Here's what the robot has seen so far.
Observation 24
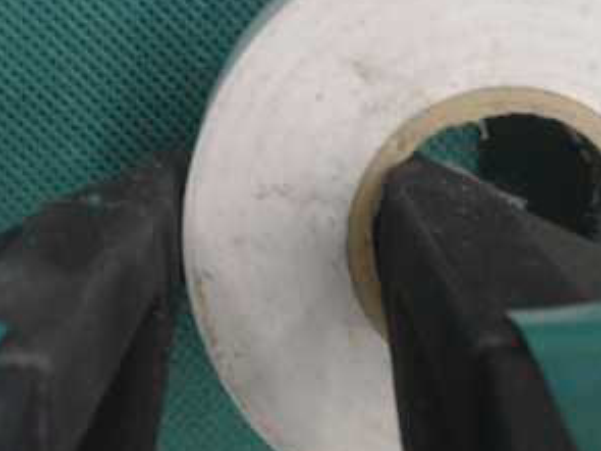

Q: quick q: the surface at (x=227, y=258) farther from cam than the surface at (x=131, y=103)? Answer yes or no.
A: no
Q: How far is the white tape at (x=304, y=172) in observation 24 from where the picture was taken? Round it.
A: approx. 13 cm
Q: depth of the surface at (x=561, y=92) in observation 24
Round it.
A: approx. 13 cm
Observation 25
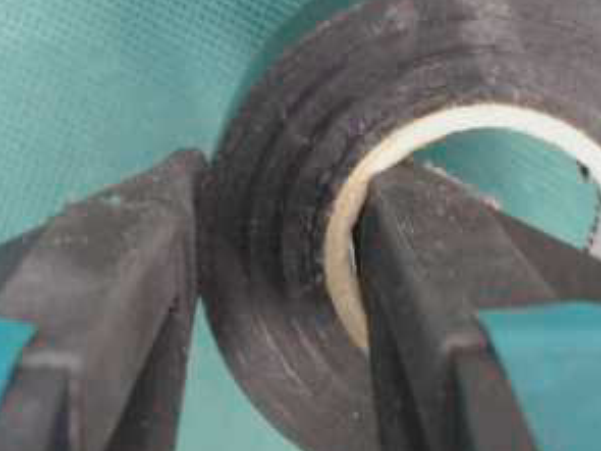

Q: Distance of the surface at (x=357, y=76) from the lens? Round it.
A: approx. 13 cm
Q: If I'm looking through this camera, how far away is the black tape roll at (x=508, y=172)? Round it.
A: approx. 20 cm
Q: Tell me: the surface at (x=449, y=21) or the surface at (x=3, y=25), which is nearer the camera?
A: the surface at (x=449, y=21)
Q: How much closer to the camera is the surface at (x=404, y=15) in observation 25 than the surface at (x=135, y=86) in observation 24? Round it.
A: 3 cm
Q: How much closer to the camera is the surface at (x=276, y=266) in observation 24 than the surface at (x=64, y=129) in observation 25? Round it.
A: 6 cm
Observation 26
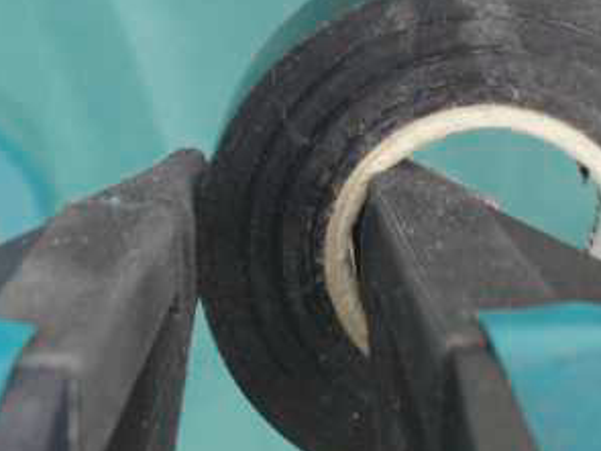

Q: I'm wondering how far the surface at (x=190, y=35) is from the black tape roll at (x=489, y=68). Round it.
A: approx. 28 cm
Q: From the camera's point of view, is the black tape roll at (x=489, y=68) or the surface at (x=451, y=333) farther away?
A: the black tape roll at (x=489, y=68)
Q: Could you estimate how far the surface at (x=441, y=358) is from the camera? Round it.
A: approx. 10 cm
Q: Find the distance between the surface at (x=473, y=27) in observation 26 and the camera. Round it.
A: approx. 13 cm
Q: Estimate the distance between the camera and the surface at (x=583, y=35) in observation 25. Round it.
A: approx. 13 cm
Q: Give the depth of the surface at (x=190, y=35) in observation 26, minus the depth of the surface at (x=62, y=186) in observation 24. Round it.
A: 24 cm
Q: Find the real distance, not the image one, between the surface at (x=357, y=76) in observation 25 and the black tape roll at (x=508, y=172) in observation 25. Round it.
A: approx. 7 cm
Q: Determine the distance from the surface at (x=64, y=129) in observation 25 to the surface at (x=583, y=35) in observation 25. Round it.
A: approx. 9 cm
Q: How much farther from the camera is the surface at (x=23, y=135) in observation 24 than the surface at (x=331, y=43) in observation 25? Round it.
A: 3 cm
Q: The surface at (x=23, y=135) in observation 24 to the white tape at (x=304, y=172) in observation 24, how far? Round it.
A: approx. 5 cm
